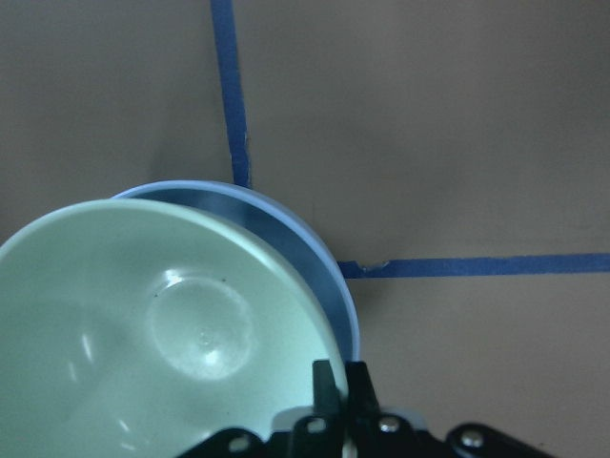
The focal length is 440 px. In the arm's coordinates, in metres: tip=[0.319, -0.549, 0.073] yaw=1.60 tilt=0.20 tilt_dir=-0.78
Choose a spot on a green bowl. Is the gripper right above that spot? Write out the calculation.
Green bowl: pixel (159, 329)
Going straight down, the gripper lands at: (350, 300)
Error right in the image ≈ -0.089 m
Error up in the image ≈ -0.001 m
Image right, in the arm's axes = (cos(yaw), sin(yaw)) = (cos(1.60), sin(1.60)) = (-0.029, 1.000)
Image up, in the arm's axes = (-sin(yaw), cos(yaw)) = (-1.000, -0.029)
Move = error right · image right + error up · image up = -0.089 · (-0.029, 1.000) + (-0.001) · (-1.000, -0.029) = (0.004, -0.089) m
Target = tip + move = (0.319, -0.549) + (0.004, -0.089) = (0.323, -0.638) m
Distance to move = √(0.004² + (-0.089)²) = 0.089 m
Lined up (within 0.02 m)? 0.089 ≥ 0.02, so no
